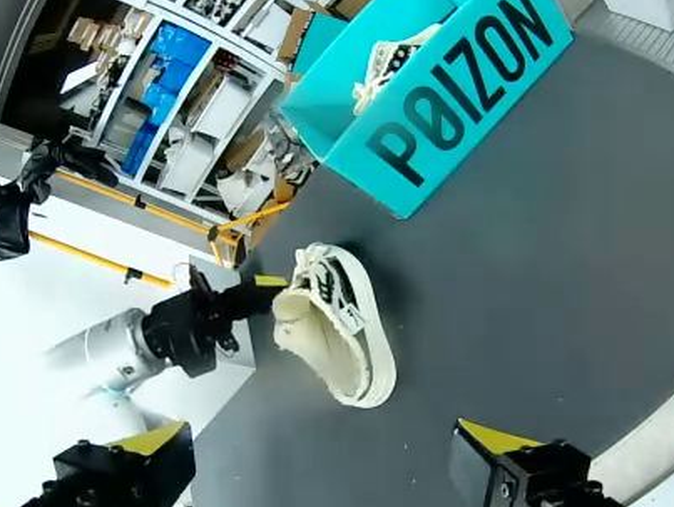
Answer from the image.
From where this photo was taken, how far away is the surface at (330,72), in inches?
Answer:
Approximately 23.1 in.
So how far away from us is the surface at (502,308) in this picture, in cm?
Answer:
It's about 32.9 cm away.
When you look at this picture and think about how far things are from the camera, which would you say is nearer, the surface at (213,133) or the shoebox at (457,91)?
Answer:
The closer one is the shoebox at (457,91).
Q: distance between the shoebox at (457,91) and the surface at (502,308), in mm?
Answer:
About 258 mm apart.
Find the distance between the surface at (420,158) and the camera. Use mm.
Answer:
Its depth is about 426 mm.
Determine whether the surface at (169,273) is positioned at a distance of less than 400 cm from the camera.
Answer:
Yes
